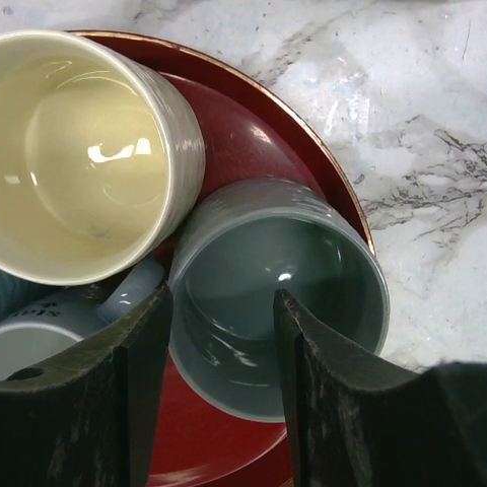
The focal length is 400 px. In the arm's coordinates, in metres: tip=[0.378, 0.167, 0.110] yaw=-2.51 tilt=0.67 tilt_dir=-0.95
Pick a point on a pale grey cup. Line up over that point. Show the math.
Pale grey cup: pixel (262, 235)
Going straight down, the gripper lands at: (227, 256)
Error right in the image ≈ 0.019 m
Error up in the image ≈ 0.011 m
Image right, in the arm's axes = (cos(yaw), sin(yaw)) = (cos(-2.51), sin(-2.51)) = (-0.807, -0.590)
Image up, in the arm's axes = (-sin(yaw), cos(yaw)) = (0.590, -0.807)
Move = error right × image right + error up × image up = 0.019 × (-0.807, -0.590) + 0.011 × (0.590, -0.807) = (-0.009, -0.020) m
Target = tip + move = (0.378, 0.167) + (-0.009, -0.020) = (0.369, 0.147) m
Length of the move = √((-0.009)² + (-0.020)²) = 0.022 m
Already lined up (within 0.02 m)? 0.022 ≥ 0.02, so no
